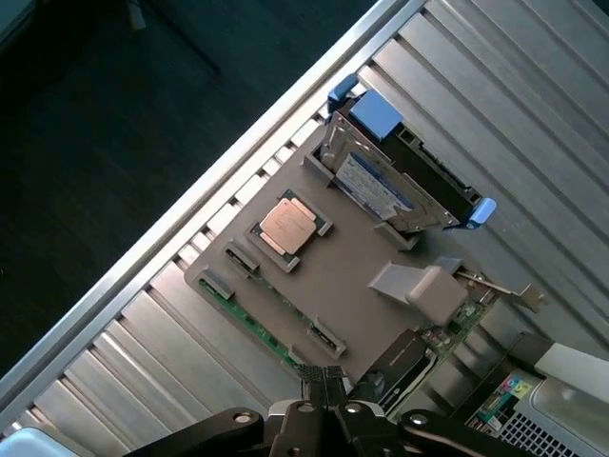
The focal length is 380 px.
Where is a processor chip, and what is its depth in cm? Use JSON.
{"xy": [288, 226], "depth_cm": 35.1}
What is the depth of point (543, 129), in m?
0.39
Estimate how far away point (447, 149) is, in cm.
38.6
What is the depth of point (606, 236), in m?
0.39
